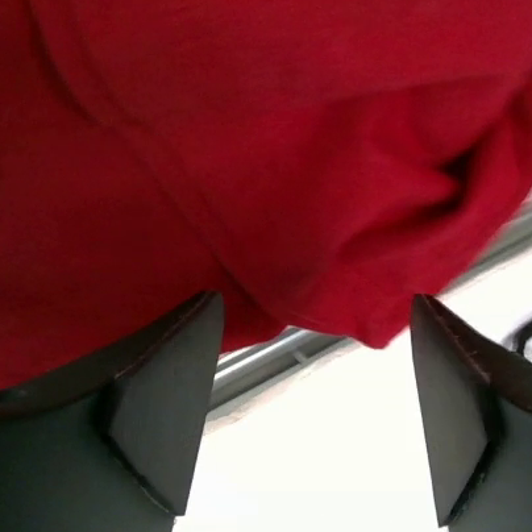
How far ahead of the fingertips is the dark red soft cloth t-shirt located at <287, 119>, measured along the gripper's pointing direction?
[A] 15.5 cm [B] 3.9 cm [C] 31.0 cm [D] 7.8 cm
B
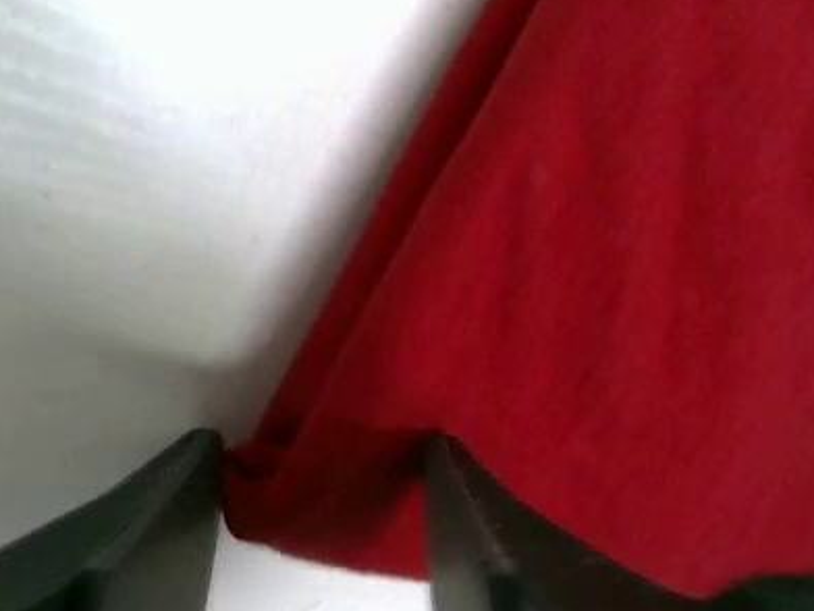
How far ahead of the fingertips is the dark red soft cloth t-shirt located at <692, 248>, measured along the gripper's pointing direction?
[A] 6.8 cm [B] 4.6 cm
B
